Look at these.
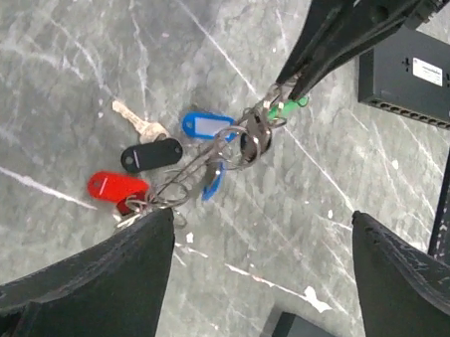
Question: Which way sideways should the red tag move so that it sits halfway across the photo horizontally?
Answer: Right

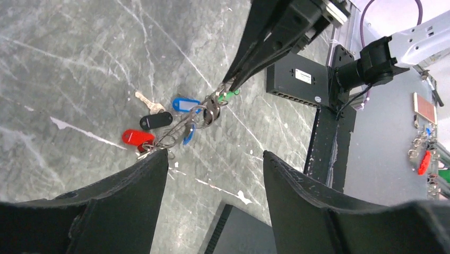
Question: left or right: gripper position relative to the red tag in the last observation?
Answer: Right

